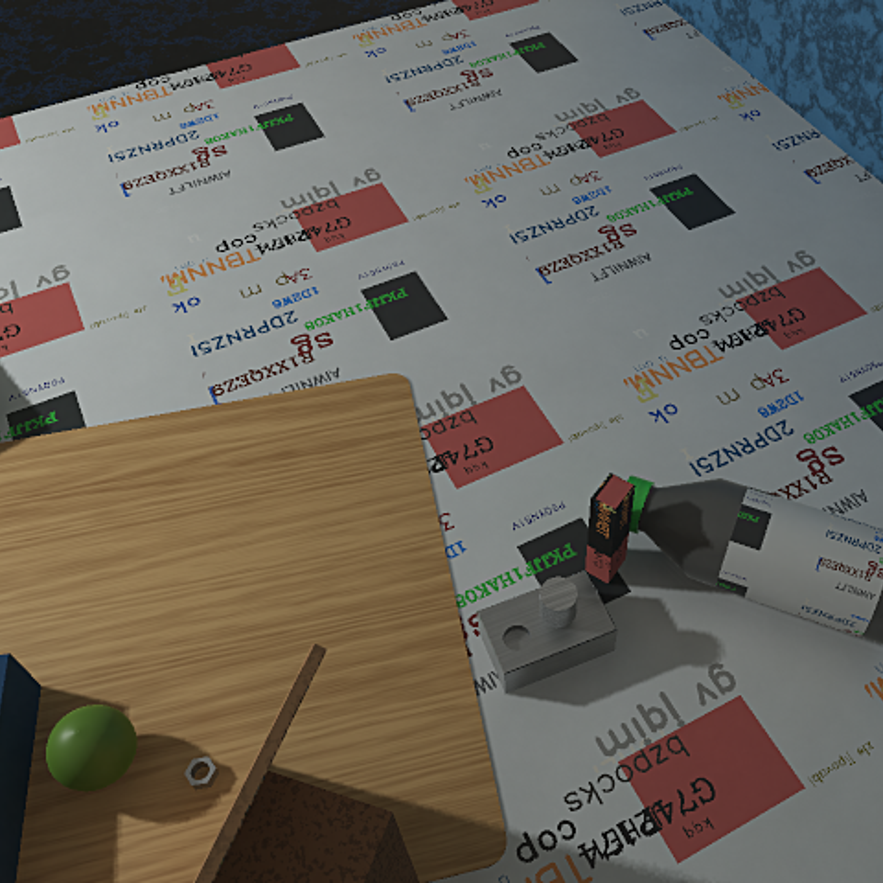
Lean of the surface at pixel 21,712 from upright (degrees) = 0
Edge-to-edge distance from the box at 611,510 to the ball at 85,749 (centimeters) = 24.2
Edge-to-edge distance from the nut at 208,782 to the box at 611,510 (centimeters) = 21.4
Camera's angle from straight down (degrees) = 38
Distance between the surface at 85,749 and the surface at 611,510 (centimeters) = 26.8
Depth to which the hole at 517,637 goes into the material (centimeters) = 0.5
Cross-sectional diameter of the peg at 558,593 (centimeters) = 1.9
